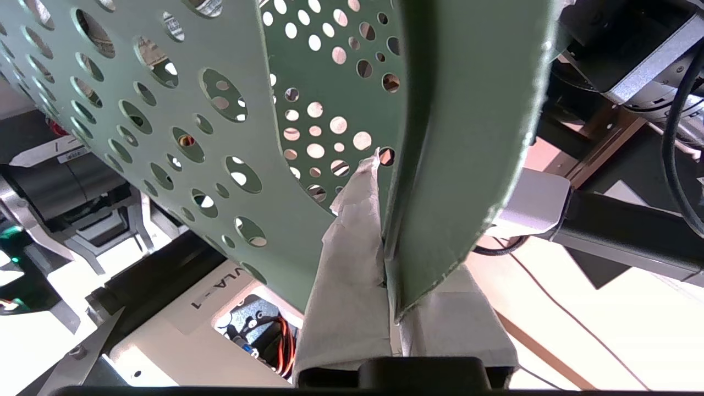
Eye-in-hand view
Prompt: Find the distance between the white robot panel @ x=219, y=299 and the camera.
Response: Approximately 34 cm.

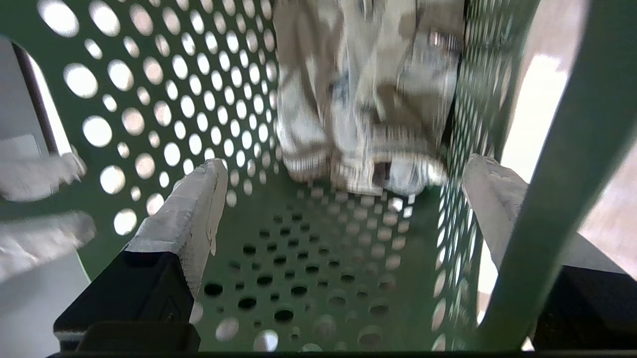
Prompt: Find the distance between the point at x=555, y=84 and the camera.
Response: Approximately 34 cm.

